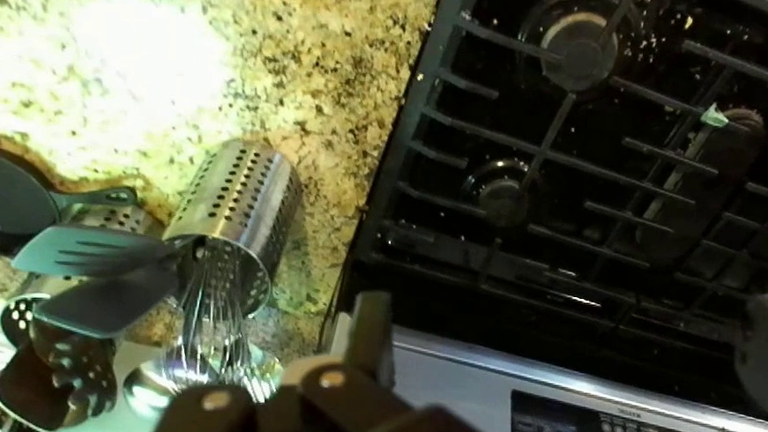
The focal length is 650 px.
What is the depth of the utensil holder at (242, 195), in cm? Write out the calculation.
Actual span ≈ 11.6 cm
Edges: (186, 194), (285, 246)
Apparent span = √((285 − 186)² + (246 − 194)²) = 112 px
Depth = focal length × actual span / apparent span = 650 × 11.6 / 112 = 67.3 cm
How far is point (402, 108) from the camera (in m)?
0.72
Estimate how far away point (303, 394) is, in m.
0.11
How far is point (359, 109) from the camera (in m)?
0.73
